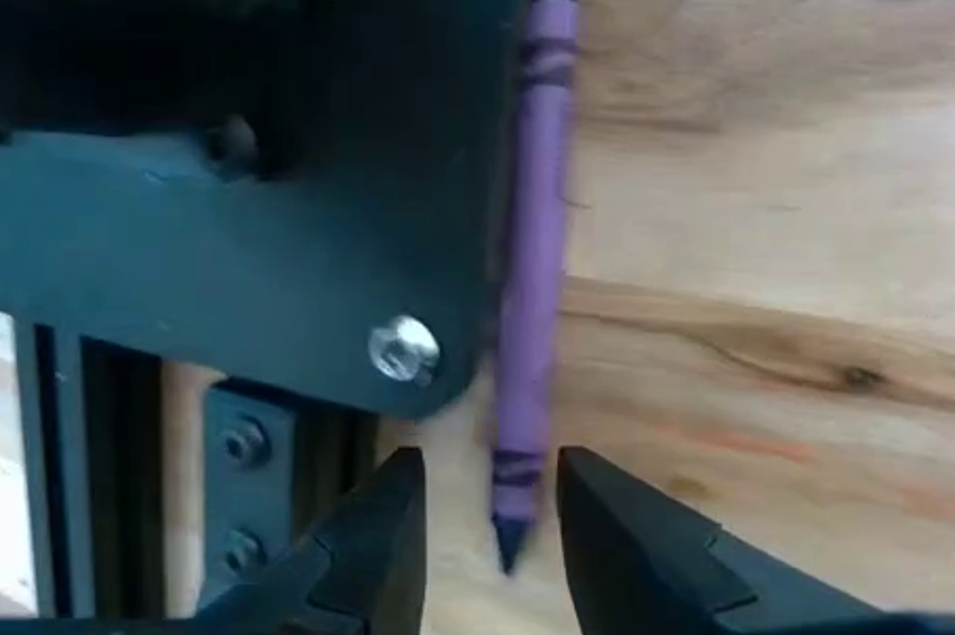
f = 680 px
(1) To move the black bracket near x=181, y=171 toward the frame edge it is already nearest, should the wrist yaw right or left?
Solution: right
(2) If a person looks straight into the lens, is the black bracket near x=181, y=171 on their right side relative to the purple crayon near x=531, y=255?
Solution: yes
